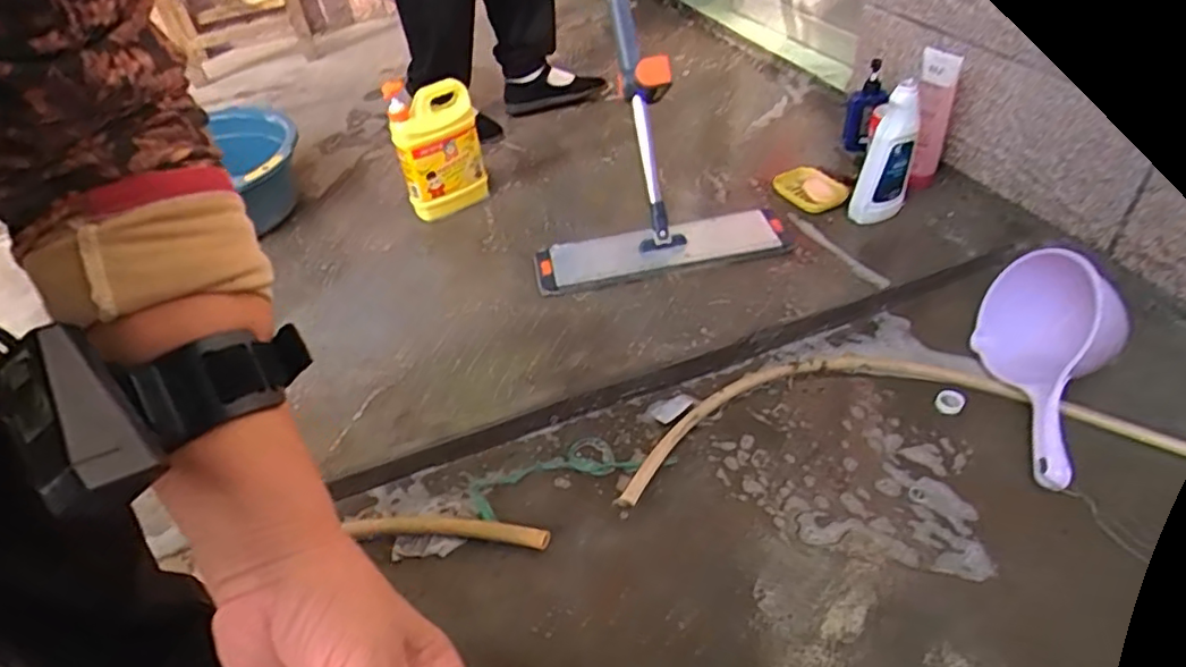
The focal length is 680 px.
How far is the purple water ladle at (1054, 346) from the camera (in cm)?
84.1
